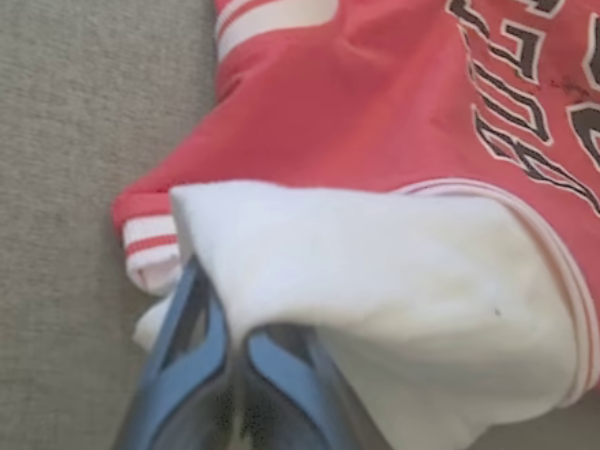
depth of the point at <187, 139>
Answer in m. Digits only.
0.169
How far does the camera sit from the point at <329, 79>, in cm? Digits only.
19.9
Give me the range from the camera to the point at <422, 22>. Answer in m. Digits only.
0.246
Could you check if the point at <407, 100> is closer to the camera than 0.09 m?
No
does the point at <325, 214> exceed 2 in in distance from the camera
Yes
